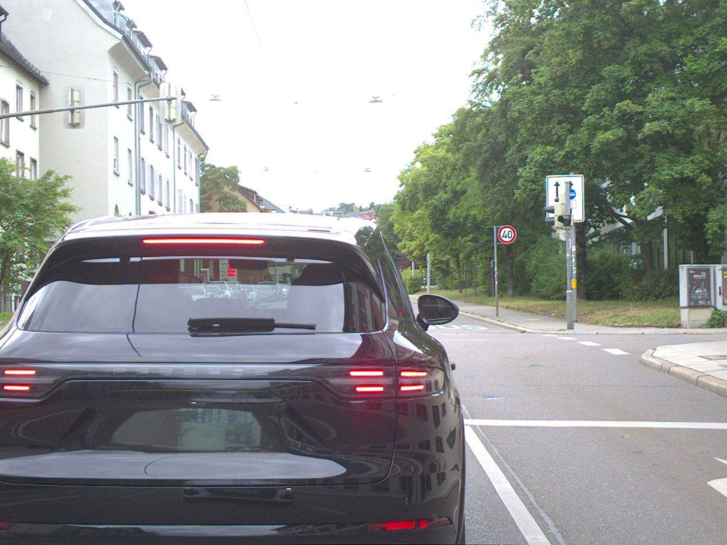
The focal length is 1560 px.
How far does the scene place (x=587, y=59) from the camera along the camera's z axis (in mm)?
42728

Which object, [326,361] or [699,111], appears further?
[699,111]

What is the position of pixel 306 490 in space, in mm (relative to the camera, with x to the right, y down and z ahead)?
(-194, 737, 5307)

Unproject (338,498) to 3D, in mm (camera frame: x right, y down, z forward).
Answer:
(-86, 773, 5355)

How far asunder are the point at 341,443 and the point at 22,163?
50177mm

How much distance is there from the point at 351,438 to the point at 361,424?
0.07m

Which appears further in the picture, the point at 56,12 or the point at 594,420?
the point at 56,12

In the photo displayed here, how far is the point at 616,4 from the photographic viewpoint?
42.7m

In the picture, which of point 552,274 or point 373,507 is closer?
point 373,507

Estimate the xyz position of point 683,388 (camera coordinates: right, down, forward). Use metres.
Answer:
(3.74, 1.35, 18.20)

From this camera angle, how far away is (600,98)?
43.3 metres

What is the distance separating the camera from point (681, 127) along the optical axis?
1575 inches

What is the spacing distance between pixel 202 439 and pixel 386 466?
2.08 feet

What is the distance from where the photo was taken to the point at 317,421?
5.34 meters

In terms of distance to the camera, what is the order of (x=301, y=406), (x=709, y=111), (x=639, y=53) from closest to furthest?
1. (x=301, y=406)
2. (x=709, y=111)
3. (x=639, y=53)

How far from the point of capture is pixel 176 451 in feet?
17.5

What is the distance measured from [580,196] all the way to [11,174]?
2367cm

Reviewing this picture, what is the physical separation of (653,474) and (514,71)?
41021mm

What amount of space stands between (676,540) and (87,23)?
6319 centimetres

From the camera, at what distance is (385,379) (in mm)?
5411

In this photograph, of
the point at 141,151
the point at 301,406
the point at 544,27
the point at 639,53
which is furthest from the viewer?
the point at 141,151

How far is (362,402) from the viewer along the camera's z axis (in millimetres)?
5420

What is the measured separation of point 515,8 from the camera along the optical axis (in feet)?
179
